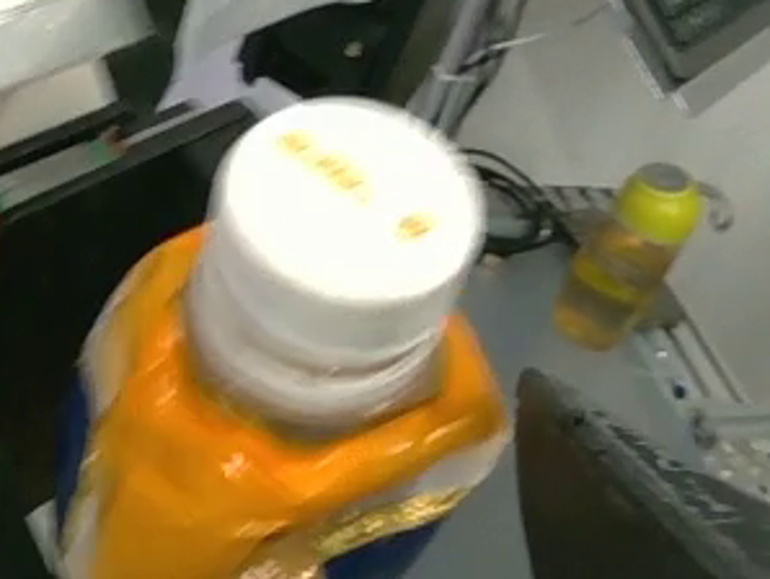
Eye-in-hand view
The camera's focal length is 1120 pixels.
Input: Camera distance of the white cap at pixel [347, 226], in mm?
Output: 124 millimeters or so.
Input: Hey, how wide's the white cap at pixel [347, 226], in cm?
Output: It's about 2.9 centimeters across.
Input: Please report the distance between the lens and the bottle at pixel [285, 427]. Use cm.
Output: I'd estimate 13.9 centimeters.
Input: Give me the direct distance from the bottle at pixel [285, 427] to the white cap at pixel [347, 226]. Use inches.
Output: Somewhere around 1.2 inches.
